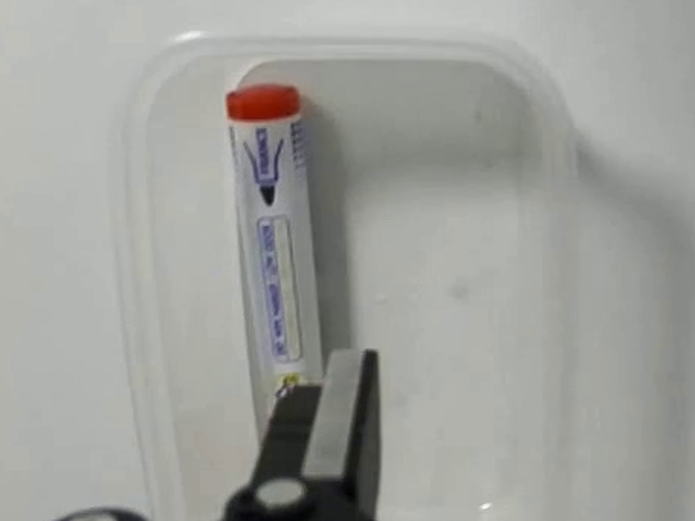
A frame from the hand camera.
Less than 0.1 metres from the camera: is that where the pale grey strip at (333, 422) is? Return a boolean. False
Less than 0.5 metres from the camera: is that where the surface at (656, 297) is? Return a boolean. True
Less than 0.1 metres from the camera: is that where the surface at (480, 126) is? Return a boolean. False
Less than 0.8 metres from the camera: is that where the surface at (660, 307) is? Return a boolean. True
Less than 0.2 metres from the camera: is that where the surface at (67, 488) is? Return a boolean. False
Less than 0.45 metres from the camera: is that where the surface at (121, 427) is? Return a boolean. True
